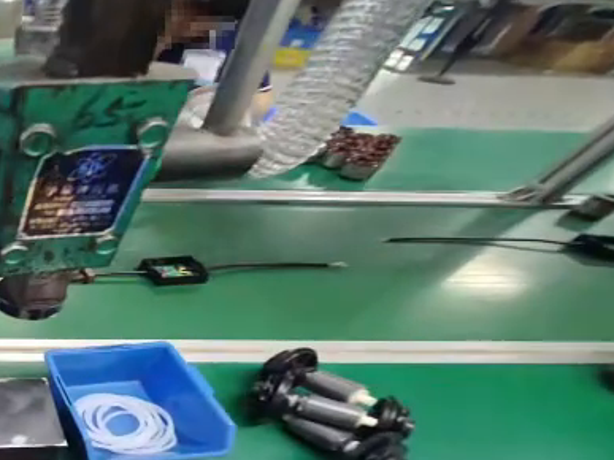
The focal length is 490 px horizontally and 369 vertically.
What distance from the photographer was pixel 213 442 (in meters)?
0.414

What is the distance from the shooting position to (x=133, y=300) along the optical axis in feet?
2.330

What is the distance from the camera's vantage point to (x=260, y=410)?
503mm

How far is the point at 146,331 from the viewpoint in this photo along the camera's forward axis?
728mm

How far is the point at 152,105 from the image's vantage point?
0.571 feet
